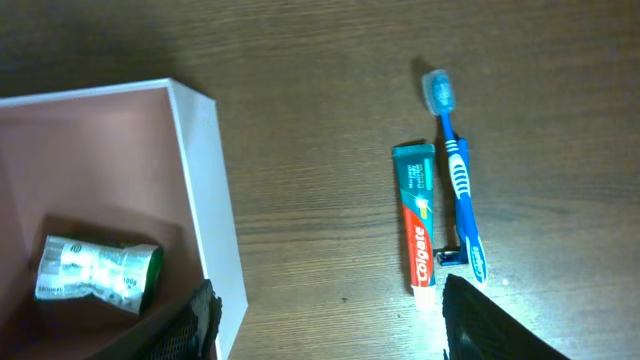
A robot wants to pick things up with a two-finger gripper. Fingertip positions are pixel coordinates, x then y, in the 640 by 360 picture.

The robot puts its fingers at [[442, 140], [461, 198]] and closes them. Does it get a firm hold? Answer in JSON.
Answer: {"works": false, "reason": "too_narrow"}

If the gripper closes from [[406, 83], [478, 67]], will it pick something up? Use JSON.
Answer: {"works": false, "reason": "off_balance"}

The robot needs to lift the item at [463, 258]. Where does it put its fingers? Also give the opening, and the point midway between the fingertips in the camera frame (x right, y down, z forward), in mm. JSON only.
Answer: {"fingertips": [[439, 186], [473, 180]], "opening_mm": 31, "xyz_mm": [124, 4, 289]}

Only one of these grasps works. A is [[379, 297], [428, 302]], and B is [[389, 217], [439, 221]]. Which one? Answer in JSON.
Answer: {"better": "B", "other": "off_balance"}

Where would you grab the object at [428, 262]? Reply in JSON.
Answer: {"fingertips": [[391, 231], [438, 229]]}

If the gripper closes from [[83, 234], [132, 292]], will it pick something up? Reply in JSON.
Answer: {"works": false, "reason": "too_narrow"}

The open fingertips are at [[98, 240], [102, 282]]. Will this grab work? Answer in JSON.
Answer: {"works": false, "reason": "too_narrow"}

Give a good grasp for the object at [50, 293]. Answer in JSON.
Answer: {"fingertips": [[108, 306], [114, 221]]}

